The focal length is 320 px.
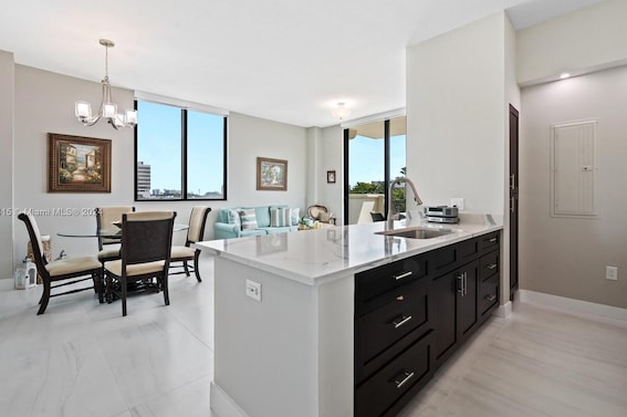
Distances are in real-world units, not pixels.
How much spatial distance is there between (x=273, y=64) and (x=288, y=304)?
145 inches

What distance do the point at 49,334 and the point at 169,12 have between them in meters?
2.90

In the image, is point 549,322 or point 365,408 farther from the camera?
point 549,322

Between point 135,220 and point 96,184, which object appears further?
point 96,184

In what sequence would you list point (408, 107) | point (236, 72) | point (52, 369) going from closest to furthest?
point (52, 369) → point (408, 107) → point (236, 72)

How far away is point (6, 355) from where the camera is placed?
213 cm

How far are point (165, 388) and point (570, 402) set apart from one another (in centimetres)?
219

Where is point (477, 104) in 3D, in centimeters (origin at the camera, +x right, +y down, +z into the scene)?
(152, -96, 294)

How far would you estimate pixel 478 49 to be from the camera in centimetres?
296

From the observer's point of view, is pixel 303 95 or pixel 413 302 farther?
pixel 303 95

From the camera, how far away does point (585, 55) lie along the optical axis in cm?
277

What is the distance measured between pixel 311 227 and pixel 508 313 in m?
3.44

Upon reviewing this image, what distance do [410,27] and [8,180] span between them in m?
4.84

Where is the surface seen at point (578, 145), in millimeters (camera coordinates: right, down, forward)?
(2487, -589, 2960)

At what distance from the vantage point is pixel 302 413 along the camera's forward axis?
3.60ft

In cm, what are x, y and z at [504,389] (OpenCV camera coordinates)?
(107, 101, 175)

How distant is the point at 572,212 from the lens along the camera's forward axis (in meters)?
3.00

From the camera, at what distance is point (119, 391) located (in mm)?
1750

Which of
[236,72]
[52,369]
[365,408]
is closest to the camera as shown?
[365,408]

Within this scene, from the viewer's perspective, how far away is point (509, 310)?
288 cm

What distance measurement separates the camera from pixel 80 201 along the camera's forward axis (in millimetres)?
4563

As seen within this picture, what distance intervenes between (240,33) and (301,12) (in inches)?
29.5

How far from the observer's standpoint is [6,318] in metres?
2.80
